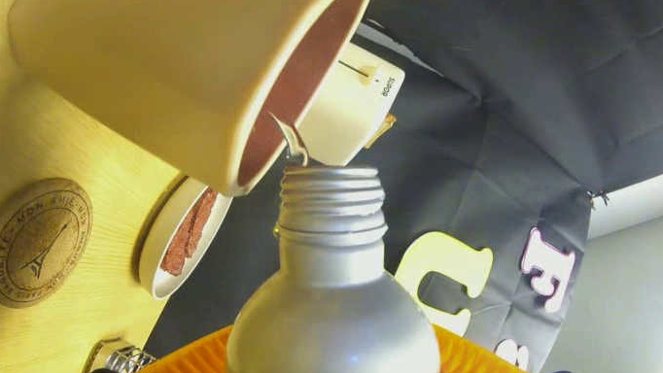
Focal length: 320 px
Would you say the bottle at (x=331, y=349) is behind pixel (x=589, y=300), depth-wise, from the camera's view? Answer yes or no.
No.
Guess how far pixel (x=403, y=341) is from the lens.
0.074 meters.
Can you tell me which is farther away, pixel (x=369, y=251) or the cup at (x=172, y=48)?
Pixel (x=369, y=251).
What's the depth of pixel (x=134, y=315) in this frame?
0.296 meters.
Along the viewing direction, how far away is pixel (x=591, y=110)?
0.888 meters.
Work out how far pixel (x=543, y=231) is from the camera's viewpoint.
0.958 meters.
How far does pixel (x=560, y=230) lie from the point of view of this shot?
0.998 meters.
